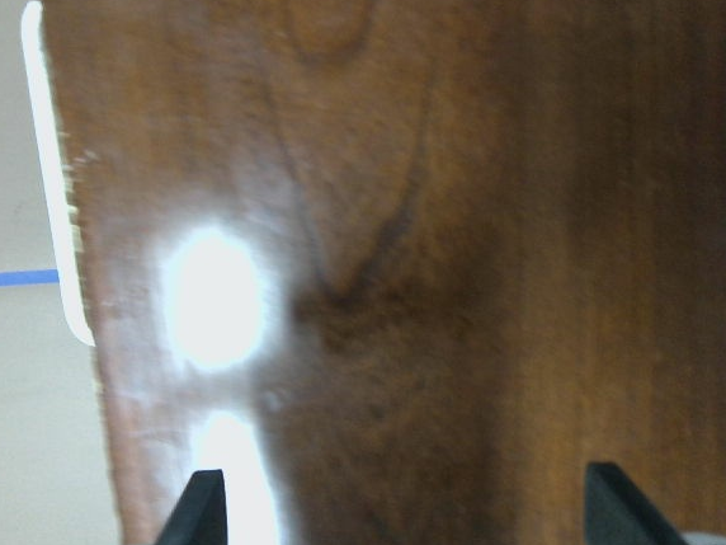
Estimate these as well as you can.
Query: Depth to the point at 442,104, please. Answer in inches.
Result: ~8.4in
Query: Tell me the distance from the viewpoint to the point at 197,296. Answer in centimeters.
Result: ~22.5cm
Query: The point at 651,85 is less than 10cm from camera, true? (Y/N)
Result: N
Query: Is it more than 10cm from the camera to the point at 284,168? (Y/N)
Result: Y
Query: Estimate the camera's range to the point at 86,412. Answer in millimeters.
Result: ~453mm
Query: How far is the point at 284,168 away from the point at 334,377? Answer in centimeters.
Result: ~8.3cm
